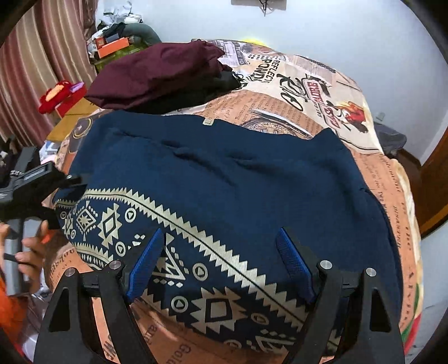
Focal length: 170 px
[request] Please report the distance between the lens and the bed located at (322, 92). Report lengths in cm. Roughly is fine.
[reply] 42
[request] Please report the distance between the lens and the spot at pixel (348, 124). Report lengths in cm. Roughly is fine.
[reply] 35
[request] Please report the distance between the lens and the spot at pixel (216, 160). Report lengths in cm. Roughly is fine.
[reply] 17
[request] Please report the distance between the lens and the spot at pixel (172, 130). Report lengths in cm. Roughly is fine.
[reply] 22
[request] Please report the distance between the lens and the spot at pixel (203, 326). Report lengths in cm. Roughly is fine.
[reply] 8
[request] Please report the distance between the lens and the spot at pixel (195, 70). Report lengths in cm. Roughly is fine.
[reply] 26
